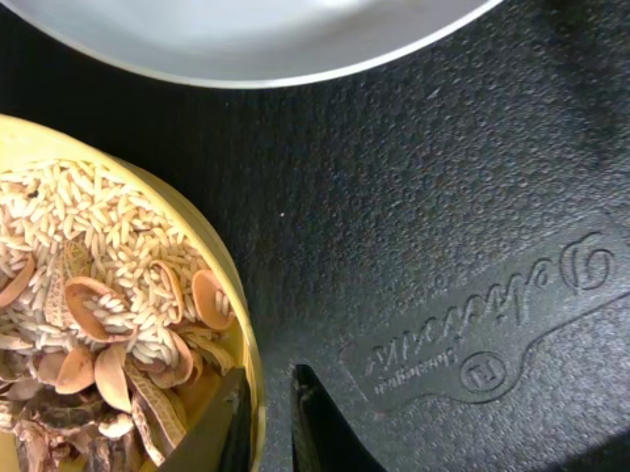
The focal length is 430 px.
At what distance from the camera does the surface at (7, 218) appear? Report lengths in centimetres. 11.1 cm.
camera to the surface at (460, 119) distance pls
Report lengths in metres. 0.116 m.
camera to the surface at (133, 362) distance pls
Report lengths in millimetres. 114 mm.
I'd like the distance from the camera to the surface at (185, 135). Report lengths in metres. 0.119 m.
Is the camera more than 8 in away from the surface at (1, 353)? No.
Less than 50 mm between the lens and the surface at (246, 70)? No.
